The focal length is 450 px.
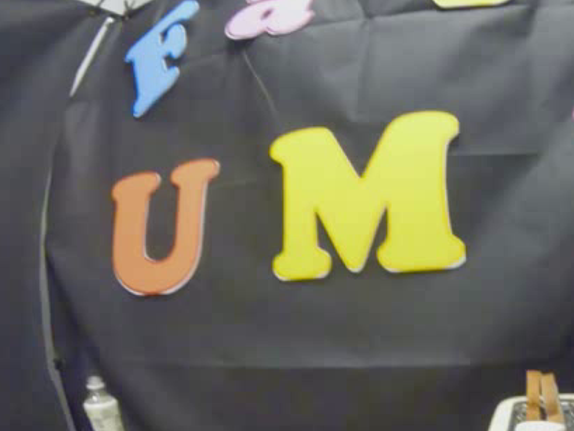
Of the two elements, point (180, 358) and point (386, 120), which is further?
point (180, 358)

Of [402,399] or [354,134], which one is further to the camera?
[354,134]

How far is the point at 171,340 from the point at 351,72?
68.9 centimetres

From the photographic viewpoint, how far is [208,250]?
0.90 m

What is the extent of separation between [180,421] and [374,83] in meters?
0.85

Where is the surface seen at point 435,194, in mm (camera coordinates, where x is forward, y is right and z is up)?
(719, 243, 40)

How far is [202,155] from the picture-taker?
3.178ft

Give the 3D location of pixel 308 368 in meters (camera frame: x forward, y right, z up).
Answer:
(0.756, 0.024, -0.296)

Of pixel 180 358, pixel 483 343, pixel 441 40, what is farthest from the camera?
pixel 180 358

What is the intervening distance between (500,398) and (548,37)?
75.8 cm

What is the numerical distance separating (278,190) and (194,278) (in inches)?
10.24

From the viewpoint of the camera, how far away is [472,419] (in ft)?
1.99

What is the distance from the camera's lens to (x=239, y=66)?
3.256 ft

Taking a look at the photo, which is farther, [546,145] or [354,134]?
[354,134]

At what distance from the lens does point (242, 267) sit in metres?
0.86

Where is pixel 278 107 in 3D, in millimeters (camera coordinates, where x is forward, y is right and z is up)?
(907, -38, 245)

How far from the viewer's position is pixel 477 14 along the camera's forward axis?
774 mm

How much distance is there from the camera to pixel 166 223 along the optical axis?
97.6 centimetres

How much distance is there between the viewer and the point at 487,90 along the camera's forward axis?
724 millimetres

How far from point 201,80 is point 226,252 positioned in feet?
1.57

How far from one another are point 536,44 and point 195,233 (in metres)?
0.77

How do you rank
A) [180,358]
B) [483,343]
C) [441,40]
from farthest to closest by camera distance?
[180,358] → [441,40] → [483,343]

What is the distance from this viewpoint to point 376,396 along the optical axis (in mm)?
689
